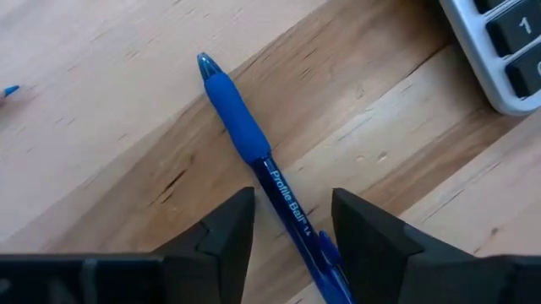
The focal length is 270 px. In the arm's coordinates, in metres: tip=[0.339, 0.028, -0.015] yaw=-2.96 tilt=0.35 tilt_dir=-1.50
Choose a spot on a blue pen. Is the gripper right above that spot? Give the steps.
Blue pen: pixel (254, 152)
Where the gripper would land: (297, 202)
Offset right in the picture ~ -0.017 m
Offset up in the picture ~ 0.020 m
Picture right, in the arm's axes = (cos(yaw), sin(yaw)) = (cos(-2.96), sin(-2.96)) = (-0.984, -0.181)
Picture up, in the arm's axes = (-sin(yaw), cos(yaw)) = (0.181, -0.984)
Move = offset right * picture right + offset up * picture up = -0.017 * (-0.984, -0.181) + 0.020 * (0.181, -0.984) = (0.020, -0.017) m
Target = tip + move = (0.339, 0.028) + (0.020, -0.017) = (0.359, 0.011) m
Distance to move = sqrt(0.020**2 + (-0.017)**2) = 0.026 m
Lined up (within 0.02 m)? 0.026 >= 0.02, so no
